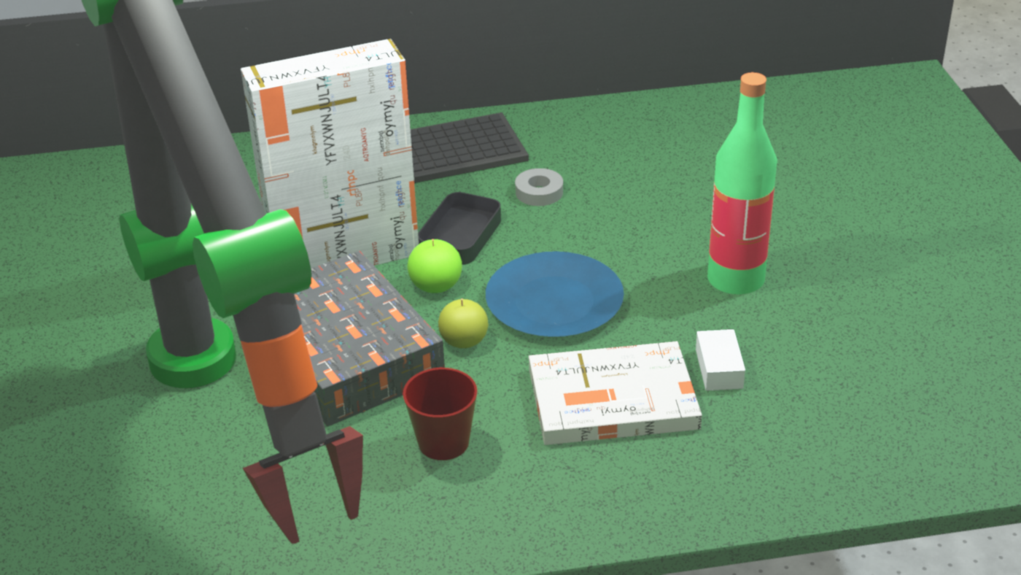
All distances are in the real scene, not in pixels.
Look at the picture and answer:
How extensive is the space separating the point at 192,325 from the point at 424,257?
1.034ft

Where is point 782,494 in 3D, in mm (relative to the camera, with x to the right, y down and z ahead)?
(304, 232, 1660)

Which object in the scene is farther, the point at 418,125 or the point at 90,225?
the point at 418,125

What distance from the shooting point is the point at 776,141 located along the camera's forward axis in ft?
7.36

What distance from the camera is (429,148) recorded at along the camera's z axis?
2.22 metres

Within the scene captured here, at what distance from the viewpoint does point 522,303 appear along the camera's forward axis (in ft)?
6.36

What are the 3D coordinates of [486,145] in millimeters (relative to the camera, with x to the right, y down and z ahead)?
(-36, -213, 2221)

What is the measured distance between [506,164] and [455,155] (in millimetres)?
77

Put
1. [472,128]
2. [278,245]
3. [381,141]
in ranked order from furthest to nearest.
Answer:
[472,128]
[381,141]
[278,245]

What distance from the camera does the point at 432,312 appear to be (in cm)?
193.3

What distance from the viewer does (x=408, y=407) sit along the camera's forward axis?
1672 millimetres

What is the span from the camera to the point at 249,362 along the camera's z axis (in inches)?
56.79

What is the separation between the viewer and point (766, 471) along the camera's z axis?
5.541 feet

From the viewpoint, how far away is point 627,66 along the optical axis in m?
2.34

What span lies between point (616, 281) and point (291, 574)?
612 mm

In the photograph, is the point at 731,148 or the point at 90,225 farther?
the point at 90,225

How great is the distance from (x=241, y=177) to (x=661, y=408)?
1.942 ft

